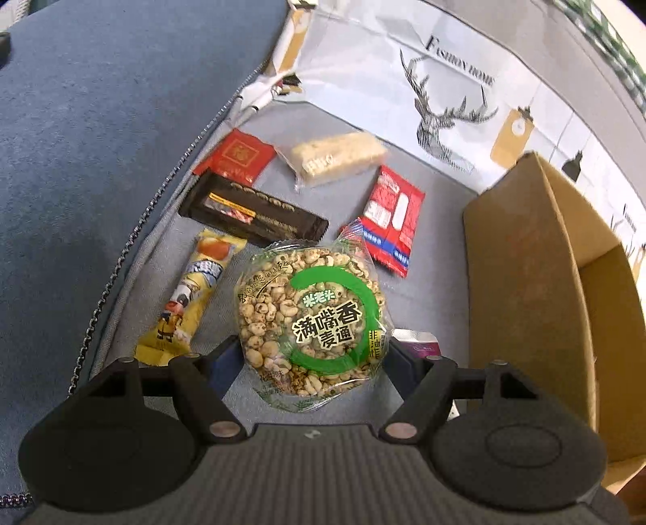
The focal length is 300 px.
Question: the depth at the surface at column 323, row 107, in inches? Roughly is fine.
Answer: Roughly 14 in.

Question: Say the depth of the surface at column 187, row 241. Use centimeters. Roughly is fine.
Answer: Somewhere near 22 cm.

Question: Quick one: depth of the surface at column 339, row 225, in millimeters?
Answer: 278 mm.

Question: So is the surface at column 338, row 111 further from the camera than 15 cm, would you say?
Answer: Yes

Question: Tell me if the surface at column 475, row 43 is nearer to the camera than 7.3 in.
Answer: No

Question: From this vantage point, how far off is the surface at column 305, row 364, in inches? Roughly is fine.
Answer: 5 in.

